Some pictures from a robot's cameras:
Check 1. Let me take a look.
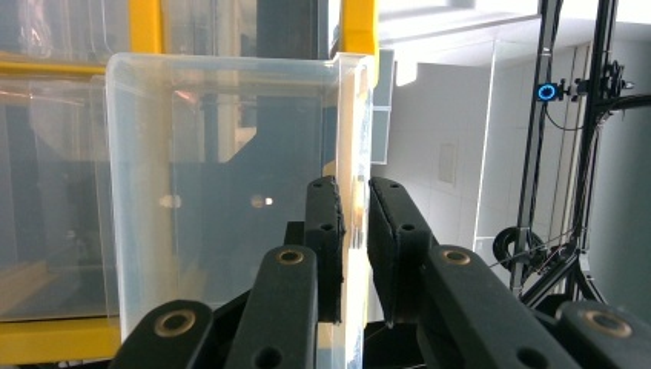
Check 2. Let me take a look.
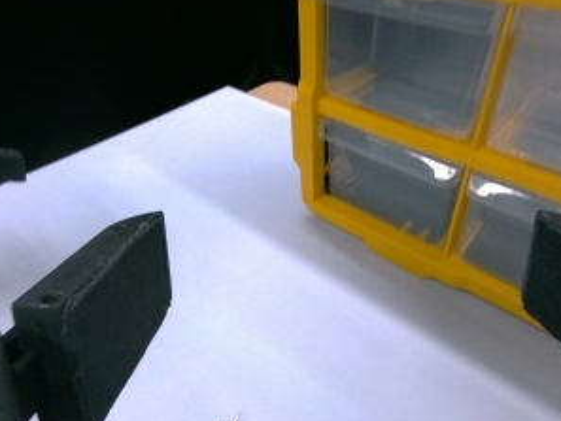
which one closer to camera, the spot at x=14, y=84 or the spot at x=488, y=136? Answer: the spot at x=488, y=136
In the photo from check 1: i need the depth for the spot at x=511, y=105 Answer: 1.89 m
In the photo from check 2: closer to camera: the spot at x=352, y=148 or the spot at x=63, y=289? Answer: the spot at x=63, y=289
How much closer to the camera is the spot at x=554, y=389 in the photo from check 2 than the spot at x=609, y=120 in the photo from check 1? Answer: 1.02 m
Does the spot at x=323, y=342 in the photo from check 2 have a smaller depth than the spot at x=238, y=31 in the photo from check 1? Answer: no
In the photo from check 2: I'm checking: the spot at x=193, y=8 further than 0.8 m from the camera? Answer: yes
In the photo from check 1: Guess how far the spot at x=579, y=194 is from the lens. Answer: 1.22 m
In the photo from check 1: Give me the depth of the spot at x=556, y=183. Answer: 1.80 m
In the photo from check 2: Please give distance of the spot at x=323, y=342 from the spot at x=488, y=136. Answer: 0.17 m
